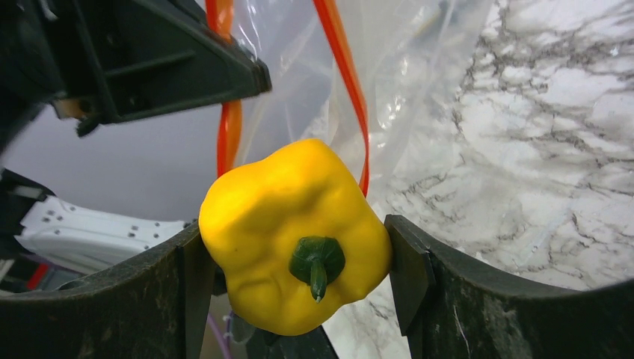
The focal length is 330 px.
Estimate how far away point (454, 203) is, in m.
0.336
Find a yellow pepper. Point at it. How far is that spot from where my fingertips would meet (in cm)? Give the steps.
Where the fingertips would meet: pixel (304, 221), depth ≈ 14.9 cm
Yellow pepper: pixel (294, 232), depth ≈ 11.3 cm
Forward = object depth − fingertip depth = 11.3 − 14.9 = -3.6 cm
Right of the fingertips ≈ -0.2 cm
Down from the fingertips ≈ -0.1 cm
Total distance = √(forward² + right² + down²) = √((-3.6)² + (-0.2)² + (-0.1)²) = 3.6 cm
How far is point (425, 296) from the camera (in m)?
0.093
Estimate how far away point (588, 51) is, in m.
0.310
